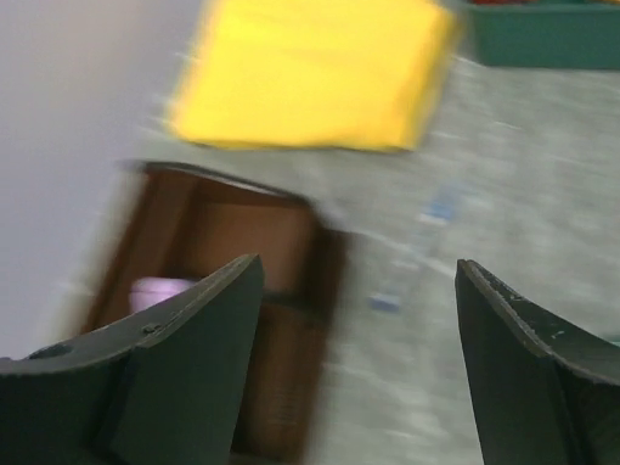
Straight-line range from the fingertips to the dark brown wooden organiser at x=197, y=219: 25.5 cm.
